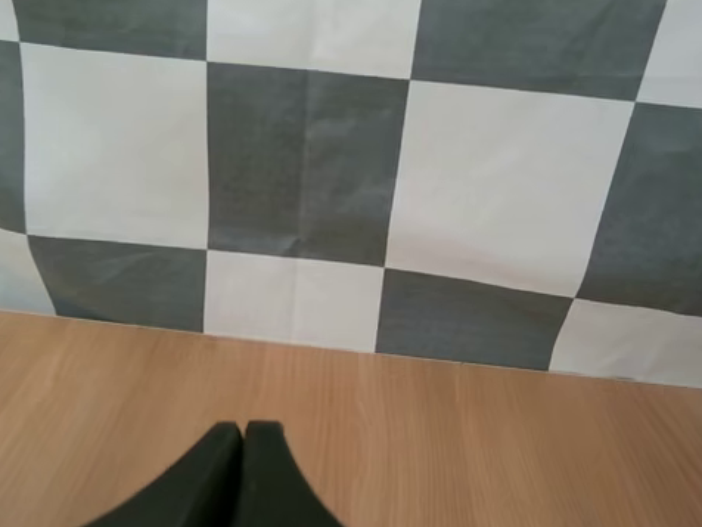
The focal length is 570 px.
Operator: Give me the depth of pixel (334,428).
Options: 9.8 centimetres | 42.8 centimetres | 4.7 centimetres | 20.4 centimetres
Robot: 42.8 centimetres
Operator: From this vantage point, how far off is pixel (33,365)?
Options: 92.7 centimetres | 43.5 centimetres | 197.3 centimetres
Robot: 43.5 centimetres
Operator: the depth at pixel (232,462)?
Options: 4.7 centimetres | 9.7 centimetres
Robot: 9.7 centimetres
